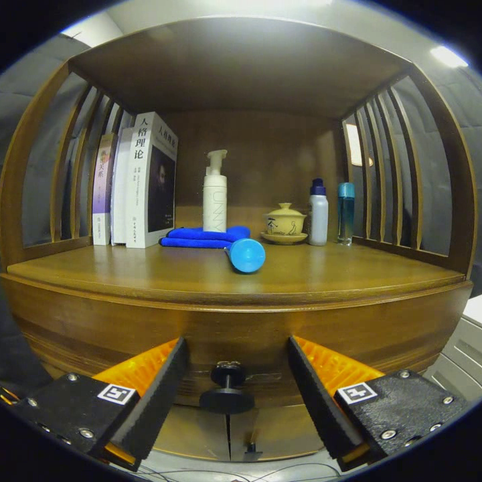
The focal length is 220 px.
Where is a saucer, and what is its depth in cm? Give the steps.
Location: (284, 239)
Edges: (263, 237), (304, 239)
Size in pixels = sqrt((304 - 263)^2 + (239 - 237)^2) = 41 px
Real size ≈ 7.5 cm
Distance = focal length * real size / size in pixels = 220 * 7.5 / 41 = 40.2 cm
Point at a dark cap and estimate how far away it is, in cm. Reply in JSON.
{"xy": [318, 189], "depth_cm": 38.0}
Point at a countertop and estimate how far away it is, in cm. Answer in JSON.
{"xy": [177, 271], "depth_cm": 20.3}
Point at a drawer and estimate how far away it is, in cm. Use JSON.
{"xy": [231, 335], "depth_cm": 14.3}
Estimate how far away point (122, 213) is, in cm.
33.2
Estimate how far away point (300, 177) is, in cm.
48.7
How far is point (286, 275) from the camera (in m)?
0.195
